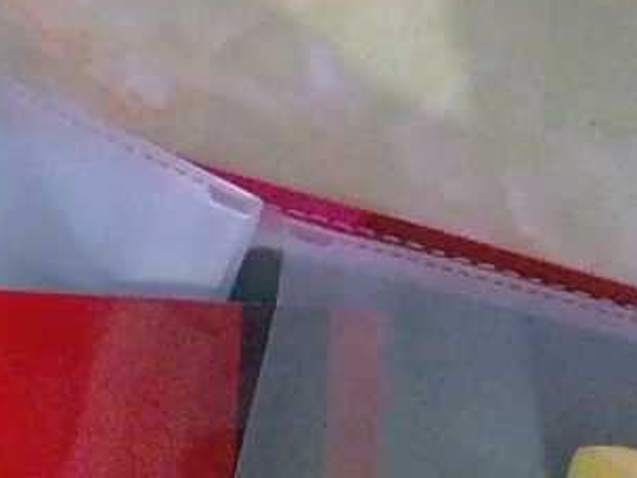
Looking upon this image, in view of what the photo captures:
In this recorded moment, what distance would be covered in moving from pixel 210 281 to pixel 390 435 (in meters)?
0.029

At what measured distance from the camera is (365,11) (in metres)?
0.109

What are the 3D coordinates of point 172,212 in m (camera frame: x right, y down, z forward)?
(-0.018, -0.003, 0.098)

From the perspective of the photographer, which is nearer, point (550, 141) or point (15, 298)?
point (15, 298)

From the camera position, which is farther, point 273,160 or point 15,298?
point 273,160

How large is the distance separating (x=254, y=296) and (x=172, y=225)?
0.044ft

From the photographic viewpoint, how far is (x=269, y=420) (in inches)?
3.94

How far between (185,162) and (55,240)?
0.020m

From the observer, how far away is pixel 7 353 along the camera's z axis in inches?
3.33

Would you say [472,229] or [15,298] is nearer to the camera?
[15,298]

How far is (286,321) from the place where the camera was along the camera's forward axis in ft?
0.334

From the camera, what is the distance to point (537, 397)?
0.106 metres

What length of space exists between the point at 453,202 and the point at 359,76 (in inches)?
0.80

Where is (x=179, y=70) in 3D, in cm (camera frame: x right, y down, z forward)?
(-1.9, -2.3, 10.7)

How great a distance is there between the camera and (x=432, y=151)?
0.355 feet

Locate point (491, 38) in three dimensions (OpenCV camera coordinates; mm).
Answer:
(22, -26, 109)

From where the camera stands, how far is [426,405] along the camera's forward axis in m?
0.104

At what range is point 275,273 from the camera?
4.08 inches

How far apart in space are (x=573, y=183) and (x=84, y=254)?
6.2cm

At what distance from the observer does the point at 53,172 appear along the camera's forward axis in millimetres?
99
